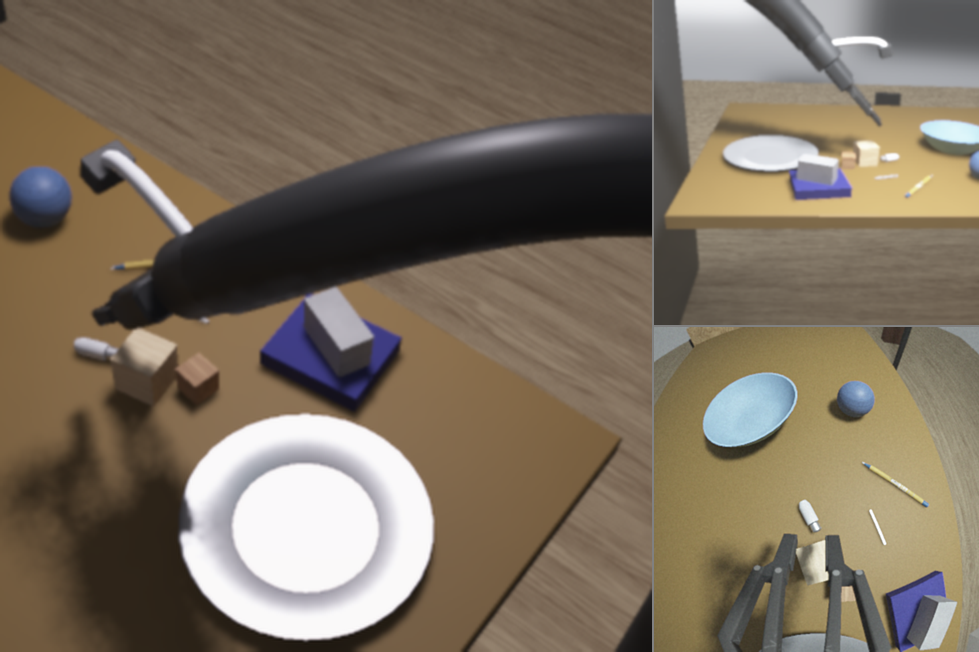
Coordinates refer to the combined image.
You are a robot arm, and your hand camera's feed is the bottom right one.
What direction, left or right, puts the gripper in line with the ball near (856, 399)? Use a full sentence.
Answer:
The side of the gripper that the ball near (856, 399) is on is the right.
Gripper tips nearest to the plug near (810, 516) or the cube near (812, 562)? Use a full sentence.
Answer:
Among the plug near (810, 516) and the cube near (812, 562), the end effector's fingertips are closer to the cube.
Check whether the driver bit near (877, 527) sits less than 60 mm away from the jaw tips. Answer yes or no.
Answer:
no
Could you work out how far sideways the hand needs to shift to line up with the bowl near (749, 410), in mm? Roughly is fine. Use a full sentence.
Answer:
Lining my fingers up with the bowl near (749, 410) takes a sideways move of 140 mm left.
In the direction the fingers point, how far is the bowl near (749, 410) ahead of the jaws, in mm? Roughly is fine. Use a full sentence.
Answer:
The forward distance from the fingertips along the tool axis to the bowl near (749, 410) is 229 mm.
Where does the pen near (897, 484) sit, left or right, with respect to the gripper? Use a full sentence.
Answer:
To center on the pen near (897, 484), the arm must translate right.
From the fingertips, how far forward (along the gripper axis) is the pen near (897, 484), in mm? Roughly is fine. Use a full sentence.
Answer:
Projected onto the approach axis, the distance from the fingertips to the pen near (897, 484) comes to 121 mm.
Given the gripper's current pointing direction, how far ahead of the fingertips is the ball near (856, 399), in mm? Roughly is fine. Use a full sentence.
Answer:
Counting only the direction the gripper points, the ball near (856, 399) is ahead of the jaw tips by 171 mm.
